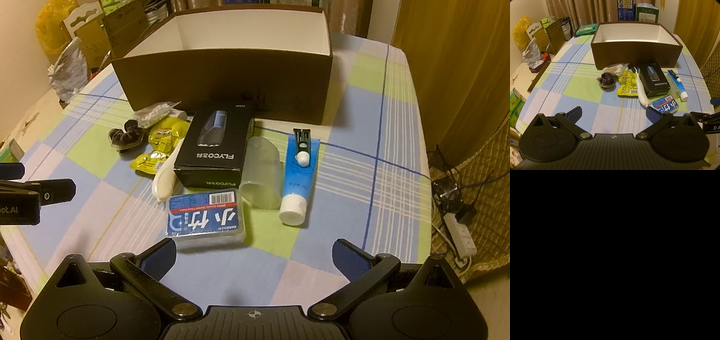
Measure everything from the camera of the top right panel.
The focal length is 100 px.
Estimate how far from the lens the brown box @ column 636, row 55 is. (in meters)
Around 0.331 m.

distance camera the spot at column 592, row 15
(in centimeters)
Its depth is about 126.1 cm.

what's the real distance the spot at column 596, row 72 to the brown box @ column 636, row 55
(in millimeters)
About 165 mm.

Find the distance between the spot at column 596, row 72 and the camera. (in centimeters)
It's 38.2 cm away.

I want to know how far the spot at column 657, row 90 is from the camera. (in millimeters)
Its depth is about 267 mm.

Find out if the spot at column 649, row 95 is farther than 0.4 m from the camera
no

